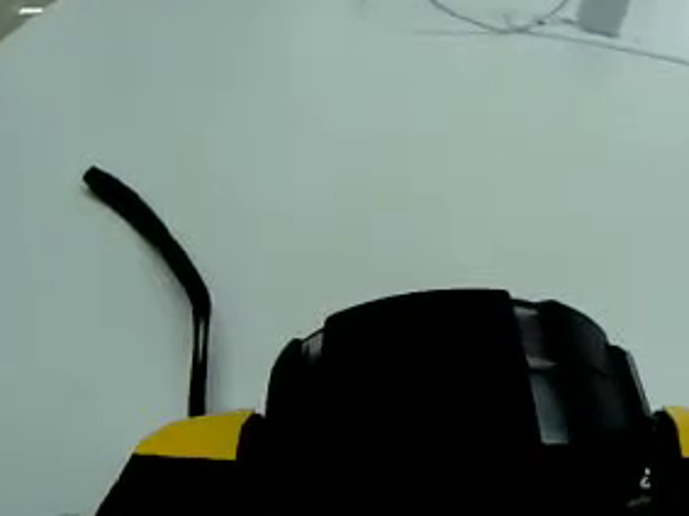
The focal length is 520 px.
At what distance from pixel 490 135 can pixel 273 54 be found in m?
0.168

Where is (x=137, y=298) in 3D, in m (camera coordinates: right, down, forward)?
(-0.085, 0.018, 0.198)

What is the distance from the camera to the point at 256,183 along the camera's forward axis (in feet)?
0.826

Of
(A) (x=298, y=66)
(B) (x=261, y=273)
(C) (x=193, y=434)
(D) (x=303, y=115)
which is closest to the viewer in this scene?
(C) (x=193, y=434)

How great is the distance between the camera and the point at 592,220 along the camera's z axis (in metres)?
0.239

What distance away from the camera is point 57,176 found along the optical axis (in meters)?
0.254

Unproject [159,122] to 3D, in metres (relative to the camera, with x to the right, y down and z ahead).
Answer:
(-0.114, -0.075, 0.289)

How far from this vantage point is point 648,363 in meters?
0.181

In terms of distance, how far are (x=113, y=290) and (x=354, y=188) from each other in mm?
124

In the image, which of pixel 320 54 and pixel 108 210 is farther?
pixel 320 54

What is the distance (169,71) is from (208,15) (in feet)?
0.341

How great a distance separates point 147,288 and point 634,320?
0.668 feet

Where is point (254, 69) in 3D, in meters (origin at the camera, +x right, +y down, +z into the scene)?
(-0.066, -0.124, 0.333)

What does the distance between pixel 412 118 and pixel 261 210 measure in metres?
0.115

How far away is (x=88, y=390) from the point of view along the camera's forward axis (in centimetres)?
16.9

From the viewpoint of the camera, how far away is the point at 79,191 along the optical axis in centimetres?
24.1

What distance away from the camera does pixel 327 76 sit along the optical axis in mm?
329

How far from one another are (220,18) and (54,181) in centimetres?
22.4

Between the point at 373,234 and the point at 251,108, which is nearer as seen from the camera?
the point at 373,234

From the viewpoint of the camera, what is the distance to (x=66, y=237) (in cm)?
22.0

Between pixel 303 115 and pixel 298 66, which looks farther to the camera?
pixel 298 66

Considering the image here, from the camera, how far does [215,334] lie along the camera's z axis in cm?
19.3

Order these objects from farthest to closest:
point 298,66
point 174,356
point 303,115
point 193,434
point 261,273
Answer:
point 298,66
point 303,115
point 261,273
point 174,356
point 193,434
